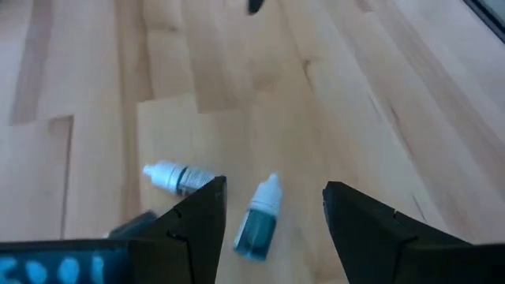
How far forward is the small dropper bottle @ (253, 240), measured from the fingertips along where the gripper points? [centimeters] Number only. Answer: 1.3
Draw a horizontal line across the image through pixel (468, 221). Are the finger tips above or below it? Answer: above
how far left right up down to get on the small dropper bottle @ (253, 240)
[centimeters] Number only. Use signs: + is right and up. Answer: (-1.1, -3.8)
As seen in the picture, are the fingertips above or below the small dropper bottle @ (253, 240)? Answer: above
